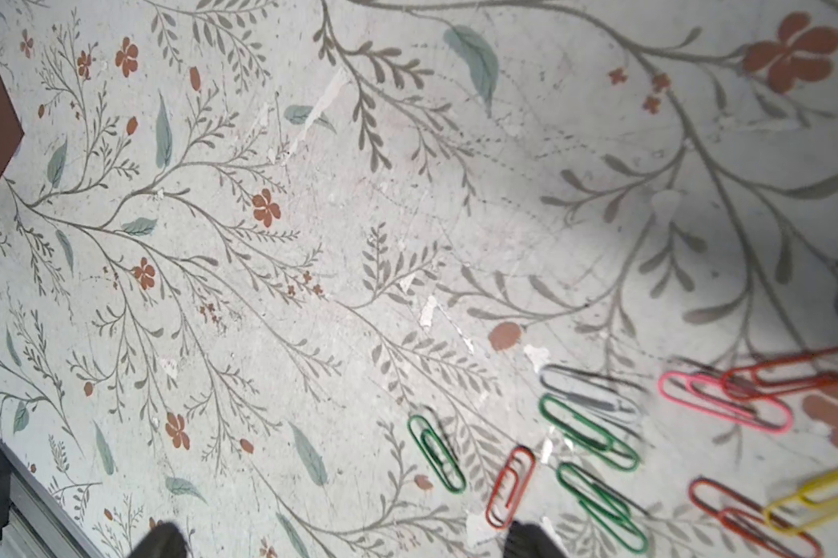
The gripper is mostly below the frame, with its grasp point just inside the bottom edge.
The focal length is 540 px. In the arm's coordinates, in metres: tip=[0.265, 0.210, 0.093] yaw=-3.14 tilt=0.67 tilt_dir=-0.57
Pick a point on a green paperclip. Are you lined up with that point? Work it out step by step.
Green paperclip: at (596, 439)
Going straight down, the gripper lands at: (509, 398)
Error right in the image ≈ 0.025 m
Error up in the image ≈ -0.006 m
Image right, in the arm's axes = (cos(yaw), sin(yaw)) = (cos(-3.14), sin(-3.14)) = (-1.000, -0.002)
Image up, in the arm's axes = (-sin(yaw), cos(yaw)) = (0.002, -1.000)
Move = error right × image right + error up × image up = 0.025 × (-1.000, -0.002) + (-0.006) × (0.002, -1.000) = (-0.025, 0.006) m
New position = tip + move = (0.265, 0.210) + (-0.025, 0.006) = (0.240, 0.216) m
Distance to move = √((-0.025)² + 0.006²) = 0.026 m
Lined up (within 0.02 m)? 0.026 ≥ 0.02, so no
